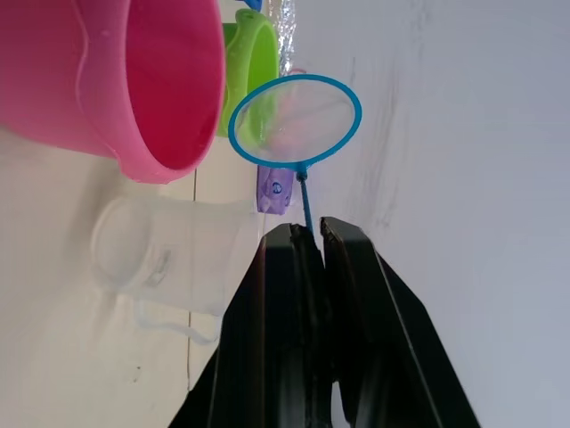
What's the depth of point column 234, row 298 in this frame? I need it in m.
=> approx. 0.068 m
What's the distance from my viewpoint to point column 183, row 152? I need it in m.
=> approx. 0.197 m
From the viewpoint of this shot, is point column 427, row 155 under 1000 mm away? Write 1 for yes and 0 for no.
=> 1
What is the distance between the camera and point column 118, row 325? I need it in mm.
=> approx. 258 mm
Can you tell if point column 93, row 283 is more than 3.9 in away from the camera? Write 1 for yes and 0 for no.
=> 1
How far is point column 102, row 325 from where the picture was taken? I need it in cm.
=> approx. 24.1 cm
